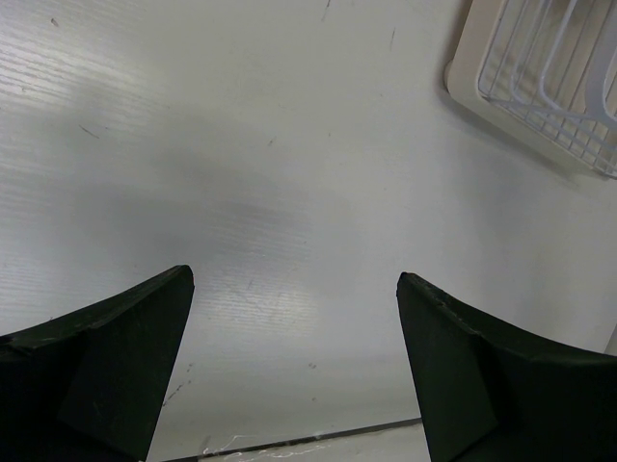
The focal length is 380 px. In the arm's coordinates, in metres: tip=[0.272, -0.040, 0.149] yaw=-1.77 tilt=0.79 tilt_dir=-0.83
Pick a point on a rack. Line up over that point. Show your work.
Rack: pixel (540, 78)
Where the gripper would land: (200, 212)
Error right in the picture ≈ 0.300 m
Error up in the picture ≈ 0.102 m
Picture right, in the arm's axes = (cos(yaw), sin(yaw)) = (cos(-1.77), sin(-1.77)) = (-0.198, -0.980)
Picture up, in the arm's axes = (-sin(yaw), cos(yaw)) = (0.980, -0.198)
Move = error right × picture right + error up × picture up = 0.300 × (-0.198, -0.980) + 0.102 × (0.980, -0.198) = (0.041, -0.314) m
New position = tip + move = (0.272, -0.040) + (0.041, -0.314) = (0.313, -0.354) m
Length of the move = √(0.041² + (-0.314)²) = 0.317 m
Already lined up (within 0.02 m)? 0.317 ≥ 0.02, so no
